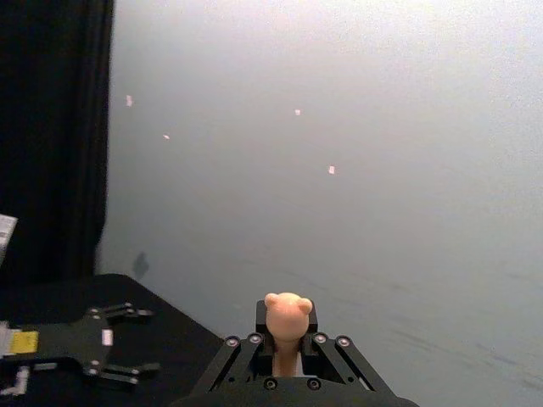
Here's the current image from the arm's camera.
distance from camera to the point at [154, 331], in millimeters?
About 639 millimeters.
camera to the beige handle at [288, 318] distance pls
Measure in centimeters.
About 14 centimeters.
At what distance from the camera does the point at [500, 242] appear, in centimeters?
About 38 centimeters.
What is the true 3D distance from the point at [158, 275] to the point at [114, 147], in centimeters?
About 38 centimeters.
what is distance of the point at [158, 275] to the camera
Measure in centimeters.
About 79 centimeters.
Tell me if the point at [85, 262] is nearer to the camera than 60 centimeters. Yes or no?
No.
